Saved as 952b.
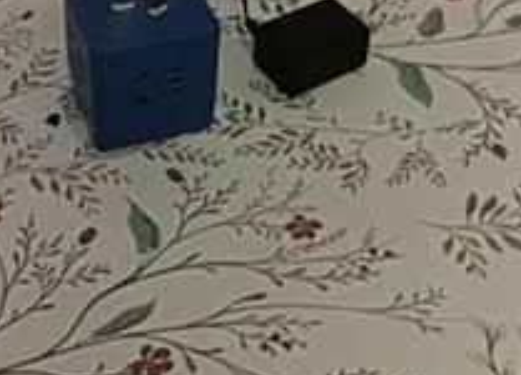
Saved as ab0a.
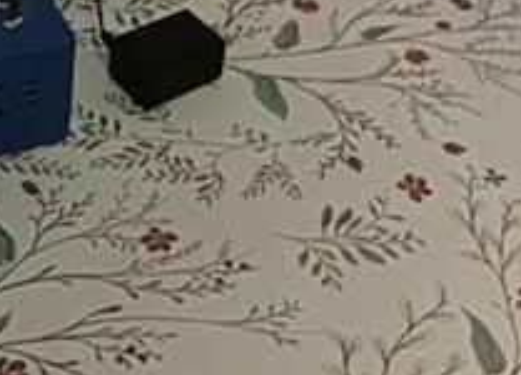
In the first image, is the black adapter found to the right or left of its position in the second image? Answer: right
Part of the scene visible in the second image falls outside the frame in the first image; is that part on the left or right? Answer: right
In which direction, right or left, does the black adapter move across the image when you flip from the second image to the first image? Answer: right
